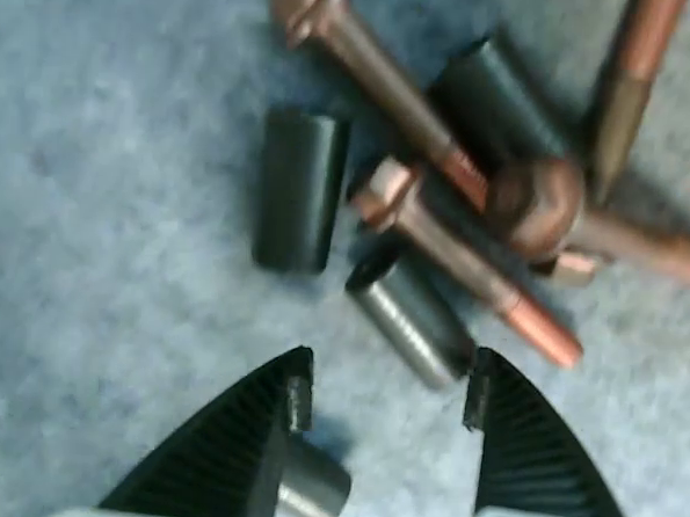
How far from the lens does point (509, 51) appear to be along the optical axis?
0.106 m

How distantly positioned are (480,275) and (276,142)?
5.5cm

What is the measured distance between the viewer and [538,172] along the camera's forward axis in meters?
0.097

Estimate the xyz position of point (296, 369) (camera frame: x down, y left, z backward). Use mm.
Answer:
(24, 11, -113)

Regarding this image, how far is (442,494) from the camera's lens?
0.154m

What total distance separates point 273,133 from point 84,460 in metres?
0.106

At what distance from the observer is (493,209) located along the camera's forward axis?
10.4 centimetres

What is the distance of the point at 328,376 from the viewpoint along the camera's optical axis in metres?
0.140

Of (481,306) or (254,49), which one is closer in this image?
(254,49)

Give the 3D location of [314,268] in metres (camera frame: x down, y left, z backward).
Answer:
(0.002, 0.007, -0.116)

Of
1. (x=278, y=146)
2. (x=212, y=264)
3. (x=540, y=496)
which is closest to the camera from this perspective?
(x=540, y=496)

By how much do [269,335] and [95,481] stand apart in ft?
0.219

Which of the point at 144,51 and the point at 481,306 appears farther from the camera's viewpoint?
the point at 481,306

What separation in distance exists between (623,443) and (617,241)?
7.4 cm

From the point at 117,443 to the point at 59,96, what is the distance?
9.0cm

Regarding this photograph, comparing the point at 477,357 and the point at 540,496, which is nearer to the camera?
the point at 540,496

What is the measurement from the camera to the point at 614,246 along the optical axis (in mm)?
111

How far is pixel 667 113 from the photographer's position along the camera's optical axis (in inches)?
4.82

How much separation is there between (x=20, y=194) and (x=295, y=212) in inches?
2.57

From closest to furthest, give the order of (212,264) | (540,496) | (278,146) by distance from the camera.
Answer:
(540,496)
(278,146)
(212,264)

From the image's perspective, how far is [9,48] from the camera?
0.113 metres

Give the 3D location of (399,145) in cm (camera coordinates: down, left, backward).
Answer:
(-2.6, -1.3, -12.2)

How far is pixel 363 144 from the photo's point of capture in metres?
0.122
